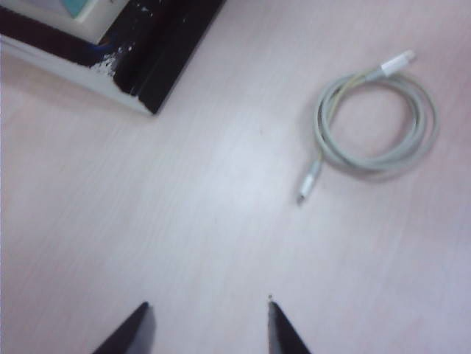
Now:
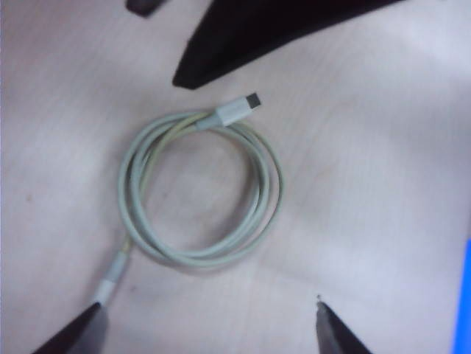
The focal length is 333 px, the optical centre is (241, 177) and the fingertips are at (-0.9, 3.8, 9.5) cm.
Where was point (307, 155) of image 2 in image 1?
[460, 95]
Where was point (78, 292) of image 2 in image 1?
[290, 187]
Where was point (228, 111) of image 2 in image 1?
[390, 66]
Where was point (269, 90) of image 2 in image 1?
[423, 50]
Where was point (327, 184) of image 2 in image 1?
out of view
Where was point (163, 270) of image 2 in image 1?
[344, 177]
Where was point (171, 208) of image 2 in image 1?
[347, 136]
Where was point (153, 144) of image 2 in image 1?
[334, 94]
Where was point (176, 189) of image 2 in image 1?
[350, 124]
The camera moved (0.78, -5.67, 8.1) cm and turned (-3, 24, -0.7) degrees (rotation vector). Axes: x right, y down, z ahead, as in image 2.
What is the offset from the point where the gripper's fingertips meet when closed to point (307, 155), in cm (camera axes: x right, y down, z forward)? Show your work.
Same point in image 1: (460, 95)
Lens distortion: small
Without the rotation = (460, 95) rotated by (3, -24, 0.7) degrees = (298, 92)
Parallax in y = 92 − 155 = -63 px
Pixels from centre = 92 − 177 = -85 px
Depth = (focal length × move down − pixels from centre × move ahead) / parallax = (333 × (-5.67) − (-85) × 8.1) / (-63) = (-1888.11 − (-688.5)) / (-63) = -1199.61 / (-63) = 19.0 cm
Right of the camera = (x − centre x) × depth / focal length = (307 − 241) × 19.0 / 333 = 3.8 cm
Down from the camera = (y − centre y) × depth / focal length = (155 − 177) × 19.0 / 333 = -1.3 cm
From the fingertips = (right, down, depth) − fingertips = (3.8, -1.3, 19.0) − (-0.9, 3.8, 9.5) = (4.7, -5.1, 9.5) cm
Between the fingers? no
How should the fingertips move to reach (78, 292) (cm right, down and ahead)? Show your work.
Same point in image 1: (290, 187)
Lens distortion: small
Without the rotation = (290, 187) rotated by (3, -24, 0.7) degrees = (148, 169)
Parallax in y = 169 − 292 = -123 px
Pixels from centre = 169 − 177 = -8 px
Depth = (focal length × move down − pixels from centre × move ahead) / parallax = (333 × (-5.67) − (-8) × 8.1) / (-123) = (-1888.11 − (-64.8)) / (-123) = -1823.31 / (-123) = 14.8 cm
Right of the camera = (x − centre x) × depth / focal length = (78 − 241) × 14.8 / 333 = -7.2 cm
Down from the camera = (y − centre y) × depth / focal length = (292 − 177) × 14.8 / 333 = 5.1 cm
From the fingertips = (right, down, depth) − fingertips = (-7.2, 5.1, 14.8) − (-0.9, 3.8, 9.5) = (-6.3, 1.3, 5.3) cm
Between the fingers? no
